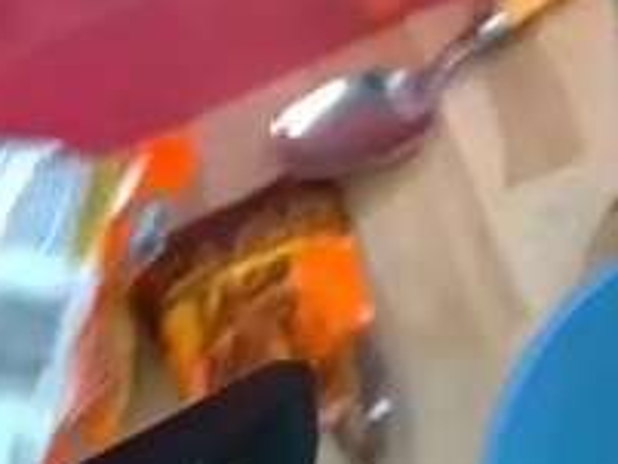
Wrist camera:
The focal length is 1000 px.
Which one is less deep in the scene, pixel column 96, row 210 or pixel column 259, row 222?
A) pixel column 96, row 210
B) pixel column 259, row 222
A
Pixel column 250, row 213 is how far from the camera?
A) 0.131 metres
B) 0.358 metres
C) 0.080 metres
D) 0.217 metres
B
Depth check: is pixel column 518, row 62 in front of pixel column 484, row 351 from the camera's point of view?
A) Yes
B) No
B
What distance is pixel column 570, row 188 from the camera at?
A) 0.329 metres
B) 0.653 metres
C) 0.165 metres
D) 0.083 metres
A
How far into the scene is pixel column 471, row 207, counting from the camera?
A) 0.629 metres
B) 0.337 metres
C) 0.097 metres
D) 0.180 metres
B
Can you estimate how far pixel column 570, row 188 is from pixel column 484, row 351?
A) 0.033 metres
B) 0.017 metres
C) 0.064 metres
C
